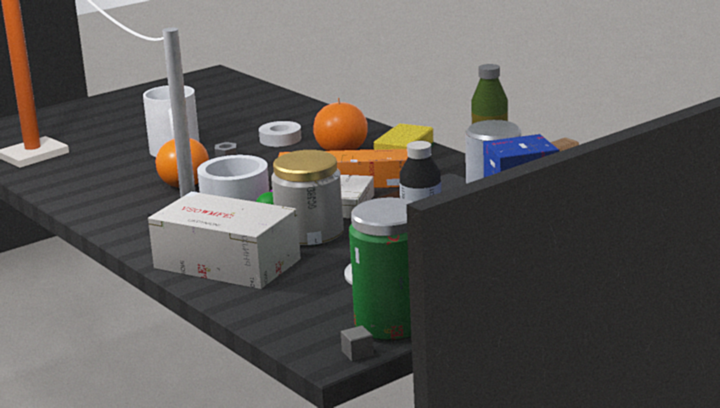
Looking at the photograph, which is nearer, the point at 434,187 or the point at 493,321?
the point at 493,321

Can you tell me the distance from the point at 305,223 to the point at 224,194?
180mm

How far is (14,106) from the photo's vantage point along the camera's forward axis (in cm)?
365.1

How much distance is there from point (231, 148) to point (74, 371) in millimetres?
1261

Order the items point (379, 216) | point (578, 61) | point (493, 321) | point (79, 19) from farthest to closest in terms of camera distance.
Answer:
point (79, 19) → point (578, 61) → point (379, 216) → point (493, 321)

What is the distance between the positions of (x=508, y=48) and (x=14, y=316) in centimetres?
272.6

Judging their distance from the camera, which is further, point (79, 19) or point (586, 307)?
point (79, 19)

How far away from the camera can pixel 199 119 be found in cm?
220.6

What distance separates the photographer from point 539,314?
1257 mm

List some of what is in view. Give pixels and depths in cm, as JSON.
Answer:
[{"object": "jar", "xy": [311, 194], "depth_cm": 166.3}]

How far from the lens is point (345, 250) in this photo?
168.1cm

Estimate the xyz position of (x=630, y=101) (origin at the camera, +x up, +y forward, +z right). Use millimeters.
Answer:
(365, 4727, 964)

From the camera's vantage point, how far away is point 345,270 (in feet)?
5.298

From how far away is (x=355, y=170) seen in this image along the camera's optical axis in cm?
186.8

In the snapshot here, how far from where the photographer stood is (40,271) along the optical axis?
3.619 m

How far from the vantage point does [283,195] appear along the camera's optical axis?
1.675m

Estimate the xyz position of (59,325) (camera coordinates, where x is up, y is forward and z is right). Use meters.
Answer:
(-0.302, 3.311, -0.750)

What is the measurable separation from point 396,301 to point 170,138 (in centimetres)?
71.3
